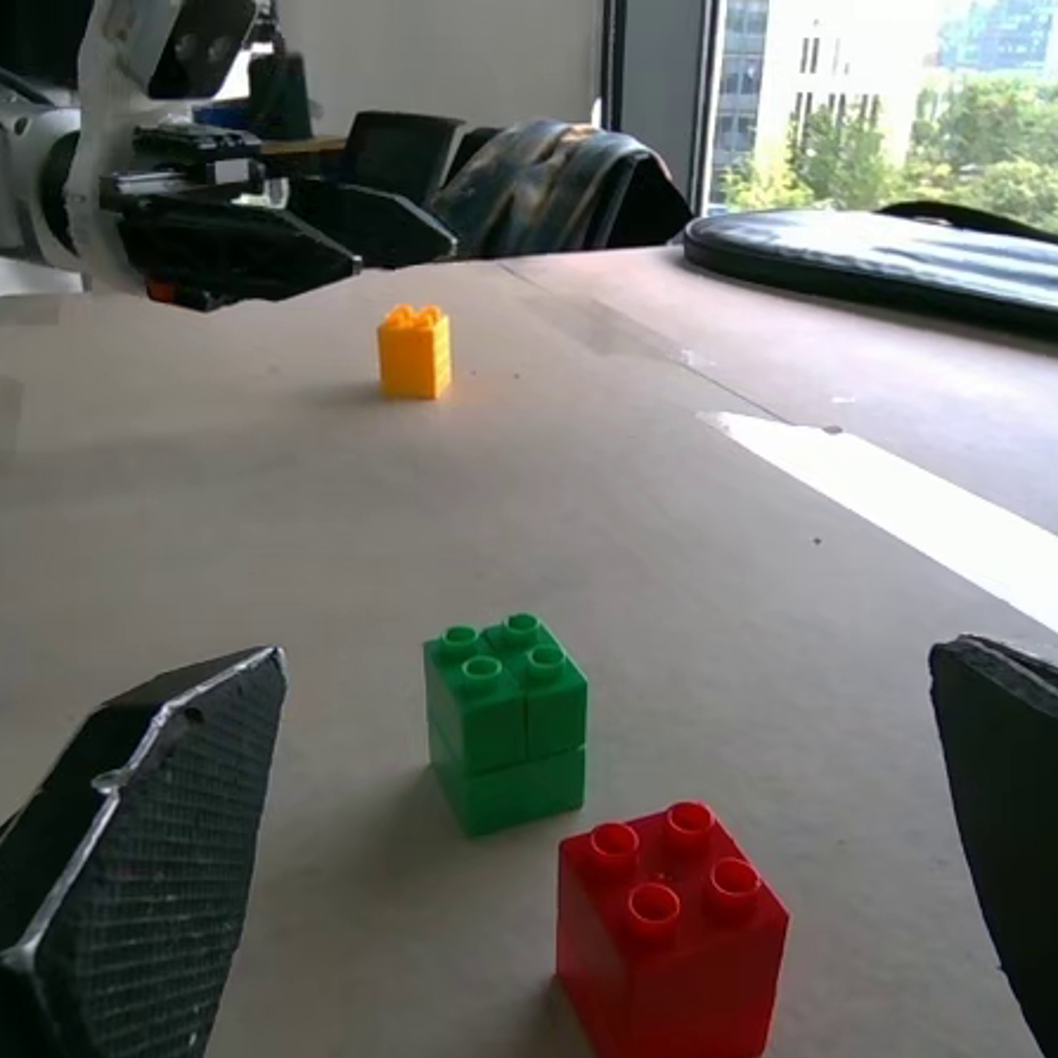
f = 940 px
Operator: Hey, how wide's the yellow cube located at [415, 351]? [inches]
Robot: 1.5 in.
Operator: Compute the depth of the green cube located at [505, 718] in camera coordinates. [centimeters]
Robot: 21.1 cm.
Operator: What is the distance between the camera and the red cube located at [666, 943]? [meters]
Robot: 0.153 m.
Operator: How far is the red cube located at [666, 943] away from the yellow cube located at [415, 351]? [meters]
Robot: 0.378 m.
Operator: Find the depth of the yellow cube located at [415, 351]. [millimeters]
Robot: 480 mm.
